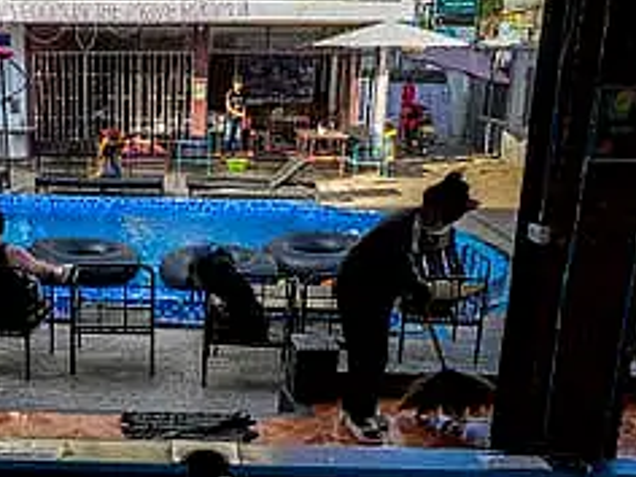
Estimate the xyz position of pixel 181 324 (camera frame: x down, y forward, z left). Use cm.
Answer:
(76, 740, 121)

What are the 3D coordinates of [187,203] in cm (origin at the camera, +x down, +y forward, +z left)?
(-57, 1343, 211)

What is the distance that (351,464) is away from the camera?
2563mm

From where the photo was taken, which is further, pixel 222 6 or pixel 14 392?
pixel 222 6

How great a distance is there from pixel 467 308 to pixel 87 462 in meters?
6.53

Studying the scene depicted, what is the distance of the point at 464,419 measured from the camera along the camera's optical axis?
548 cm

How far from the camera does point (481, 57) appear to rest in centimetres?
2269

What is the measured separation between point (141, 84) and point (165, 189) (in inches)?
136

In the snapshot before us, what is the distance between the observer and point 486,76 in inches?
885

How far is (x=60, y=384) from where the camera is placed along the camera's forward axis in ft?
19.1

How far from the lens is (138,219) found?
514 inches

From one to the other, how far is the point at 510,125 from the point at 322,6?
24.4 ft

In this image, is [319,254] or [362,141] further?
[362,141]

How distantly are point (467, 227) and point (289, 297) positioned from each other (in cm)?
707

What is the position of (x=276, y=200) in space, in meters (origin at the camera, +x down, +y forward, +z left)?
(-0.61, 13.76, 0.73)

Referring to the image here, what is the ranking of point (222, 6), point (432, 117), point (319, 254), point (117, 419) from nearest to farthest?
point (117, 419) → point (319, 254) → point (222, 6) → point (432, 117)

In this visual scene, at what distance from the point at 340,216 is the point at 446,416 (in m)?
7.69

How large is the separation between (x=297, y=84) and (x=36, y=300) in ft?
41.4

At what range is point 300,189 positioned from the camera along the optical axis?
14405mm

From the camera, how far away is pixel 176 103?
1660 centimetres

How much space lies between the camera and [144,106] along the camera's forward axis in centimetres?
1650

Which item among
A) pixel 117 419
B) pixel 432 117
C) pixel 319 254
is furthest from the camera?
pixel 432 117

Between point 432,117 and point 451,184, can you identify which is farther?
point 432,117
